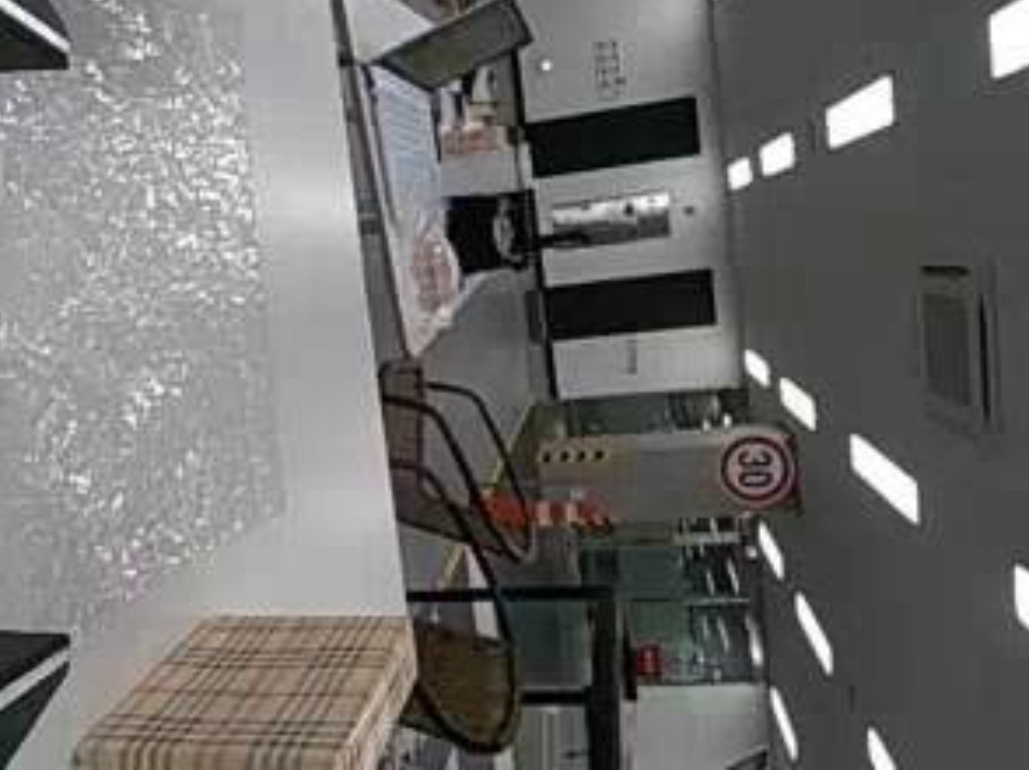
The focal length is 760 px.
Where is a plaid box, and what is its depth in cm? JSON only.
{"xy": [281, 691], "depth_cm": 30.2}
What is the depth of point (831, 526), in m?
6.54
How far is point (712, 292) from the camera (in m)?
10.06
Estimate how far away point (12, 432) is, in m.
0.26
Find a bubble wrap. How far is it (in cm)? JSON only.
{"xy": [99, 435], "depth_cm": 30.5}
